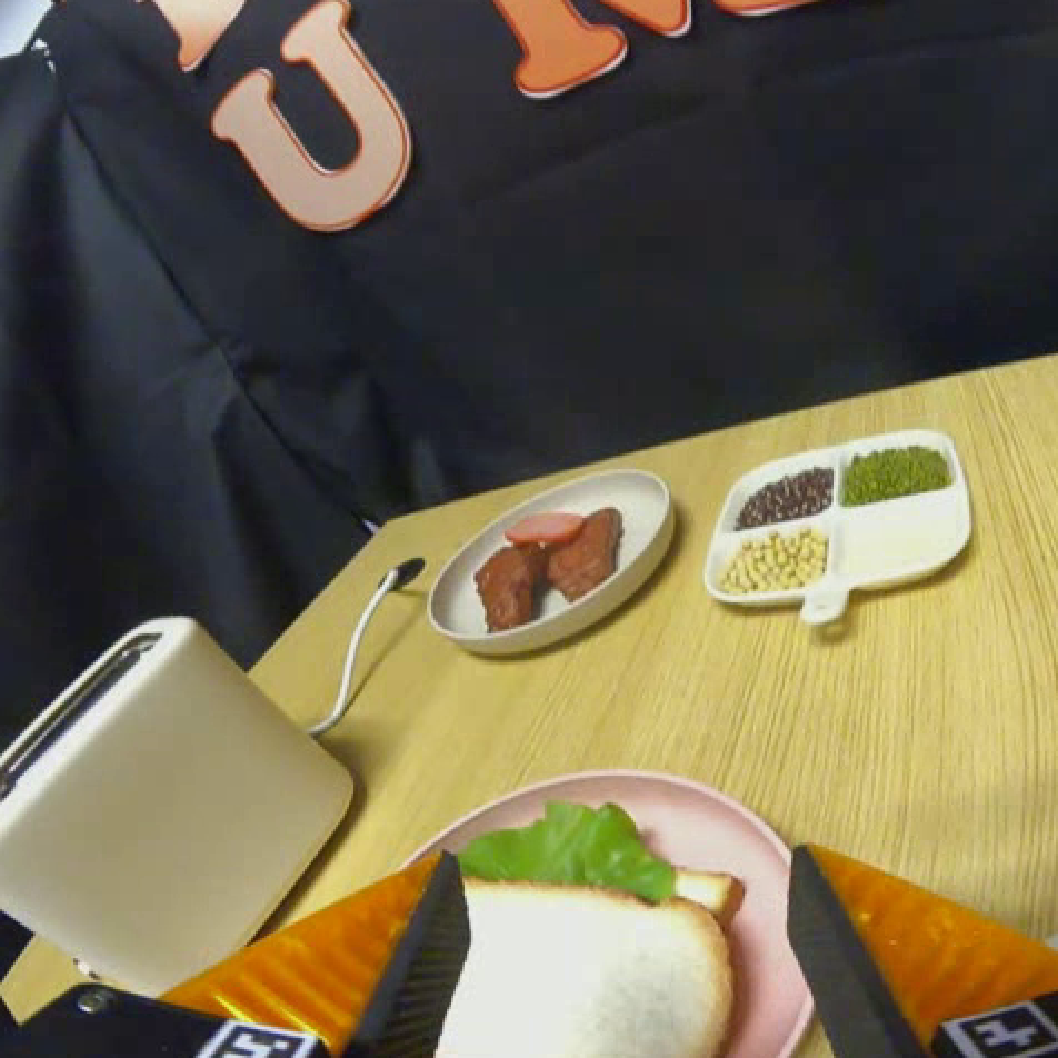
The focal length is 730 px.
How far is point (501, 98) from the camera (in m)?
0.581
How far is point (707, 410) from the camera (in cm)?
77.2
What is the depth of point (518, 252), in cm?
71.7
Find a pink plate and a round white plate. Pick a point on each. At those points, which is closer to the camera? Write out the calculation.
Pink plate: pixel (703, 830), depth ≈ 26.9 cm
Round white plate: pixel (634, 490), depth ≈ 58.6 cm
Comparison: 26.9 < 58.6
Answer: pink plate
